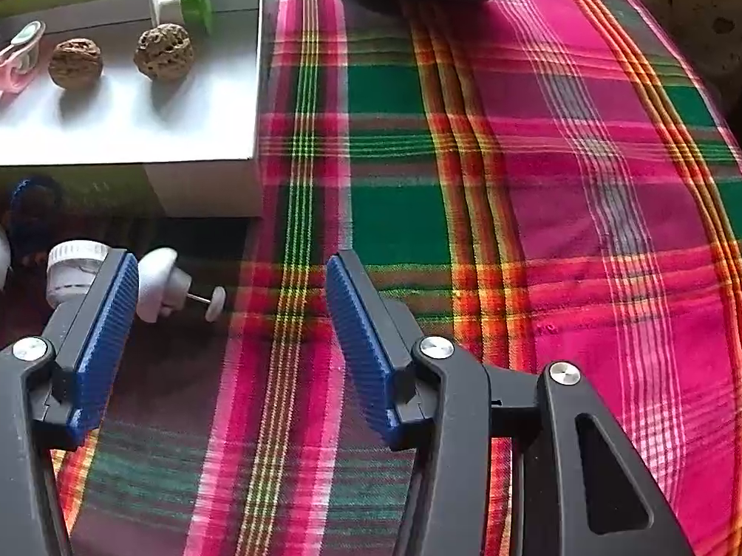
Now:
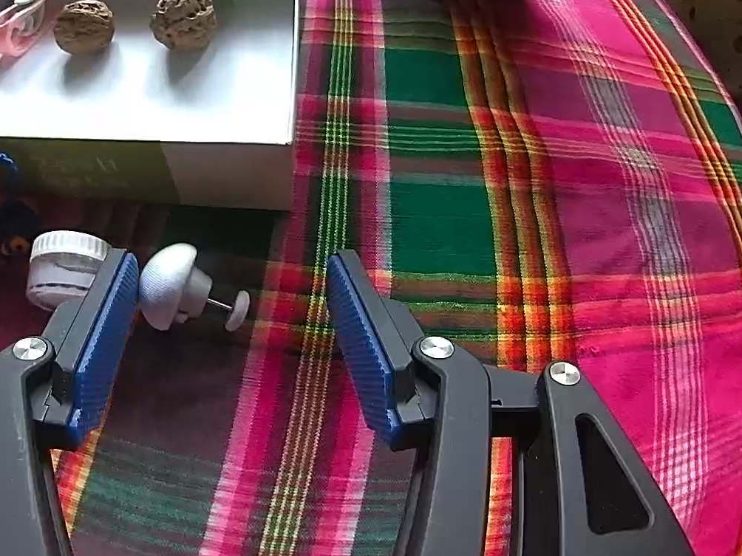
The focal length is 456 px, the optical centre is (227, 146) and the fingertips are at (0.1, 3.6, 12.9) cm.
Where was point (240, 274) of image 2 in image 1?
[217, 273]
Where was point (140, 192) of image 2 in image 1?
[129, 209]
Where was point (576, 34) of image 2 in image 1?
[536, 35]
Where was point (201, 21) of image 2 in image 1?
[178, 53]
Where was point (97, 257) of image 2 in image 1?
[99, 258]
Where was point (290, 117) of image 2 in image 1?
[250, 135]
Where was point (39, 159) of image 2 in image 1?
[41, 183]
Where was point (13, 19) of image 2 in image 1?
[11, 59]
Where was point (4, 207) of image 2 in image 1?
[20, 228]
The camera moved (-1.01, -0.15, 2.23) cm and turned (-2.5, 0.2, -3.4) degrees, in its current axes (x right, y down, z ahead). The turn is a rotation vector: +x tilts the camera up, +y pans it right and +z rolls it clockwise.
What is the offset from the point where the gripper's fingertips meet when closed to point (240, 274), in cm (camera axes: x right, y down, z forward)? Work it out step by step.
In image 1: (217, 273)
Lens distortion: small
Without the rotation = (217, 273) rotated by (2.5, -0.2, 3.4) degrees = (209, 251)
Parallax in x = 209 - 240 = -31 px
Pixels from centre = 209 - 227 = -18 px
Depth = (focal length × move right - pixels from centre × move ahead) / parallax = (456 × (-1.01) - (-18) × 2.23) / (-31) = (-460.56 - (-40.14)) / (-31) = -420.42 / (-31) = 13.6 cm
Right of the camera ≈ 0.4 cm
Down from the camera ≈ 4.0 cm
From the fingertips = (right, down, depth) - fingertips = (0.4, 4.0, 13.6) - (0.1, 3.6, 12.9) = (0.3, 0.4, 0.7) cm
Between the fingers? maybe
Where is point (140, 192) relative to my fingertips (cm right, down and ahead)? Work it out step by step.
In image 1: (129, 209)
Lens distortion: too large to triangulate
Depth by eye ≈ 15.2 cm
Right of the camera = (x - centre x) × depth / focal length = (140 - 227) × 15.2 / 456 = -2.9 cm
Down from the camera = (y - centre y) × depth / focal length = (192 - 146) × 15.2 / 456 = 1.5 cm
From the fingertips = (right, down, depth) - fingertips = (-2.9, 1.5, 15.2) - (0.1, 3.6, 12.9) = (-3.0, -2.1, 2.3) cm
Between the fingers? no
